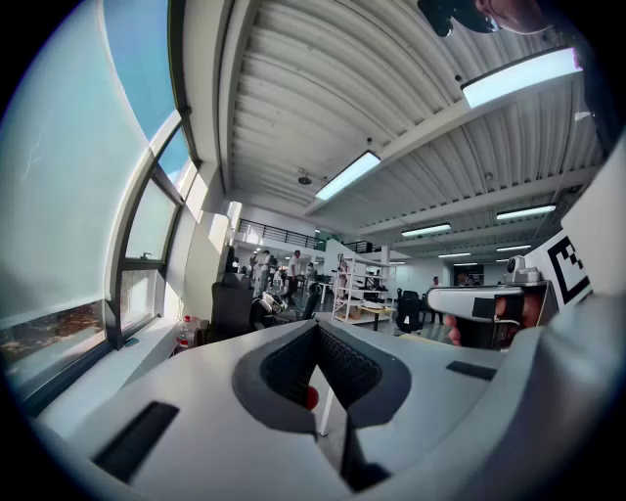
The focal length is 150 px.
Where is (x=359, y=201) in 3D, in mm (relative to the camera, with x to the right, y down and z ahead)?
(934, -957, 2853)

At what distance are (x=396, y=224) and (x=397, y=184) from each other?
135.2 centimetres

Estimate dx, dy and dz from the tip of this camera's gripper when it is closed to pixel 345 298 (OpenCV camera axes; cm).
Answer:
(86.9, 131.8, 372.4)

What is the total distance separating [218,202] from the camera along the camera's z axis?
2472mm

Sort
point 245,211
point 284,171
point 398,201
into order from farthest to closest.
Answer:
point 245,211
point 398,201
point 284,171

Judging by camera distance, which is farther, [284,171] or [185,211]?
[284,171]

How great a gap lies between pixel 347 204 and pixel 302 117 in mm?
2040

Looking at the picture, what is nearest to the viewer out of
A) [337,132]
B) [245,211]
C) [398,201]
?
[337,132]

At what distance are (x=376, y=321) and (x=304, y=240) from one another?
332.4 cm

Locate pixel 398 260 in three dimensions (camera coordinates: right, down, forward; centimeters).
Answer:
(309.6, 45.6, 494.0)

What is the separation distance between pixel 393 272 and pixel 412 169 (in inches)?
130.42

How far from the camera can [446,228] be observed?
2398 mm

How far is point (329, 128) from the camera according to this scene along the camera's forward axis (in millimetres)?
1389

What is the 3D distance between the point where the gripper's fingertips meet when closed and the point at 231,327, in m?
1.817

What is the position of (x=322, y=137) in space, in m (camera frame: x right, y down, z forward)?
(0.107, -1.325, 1.527)

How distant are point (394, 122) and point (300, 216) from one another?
103.74 inches

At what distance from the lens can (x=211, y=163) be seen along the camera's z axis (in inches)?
67.14

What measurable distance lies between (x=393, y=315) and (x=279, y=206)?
4.846m

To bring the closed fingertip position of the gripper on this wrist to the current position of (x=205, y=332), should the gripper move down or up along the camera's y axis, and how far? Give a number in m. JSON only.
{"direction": "down", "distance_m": 0.765}

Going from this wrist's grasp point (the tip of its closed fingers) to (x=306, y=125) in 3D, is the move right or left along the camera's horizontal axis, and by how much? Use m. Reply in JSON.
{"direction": "left", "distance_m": 0.082}

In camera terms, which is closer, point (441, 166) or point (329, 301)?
point (441, 166)

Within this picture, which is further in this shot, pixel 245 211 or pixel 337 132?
pixel 245 211

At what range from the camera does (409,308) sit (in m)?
2.464

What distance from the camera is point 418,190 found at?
6.936ft

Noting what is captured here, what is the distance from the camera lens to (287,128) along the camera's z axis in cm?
144.2

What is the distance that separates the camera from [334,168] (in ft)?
6.763

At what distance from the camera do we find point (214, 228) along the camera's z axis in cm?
171.1
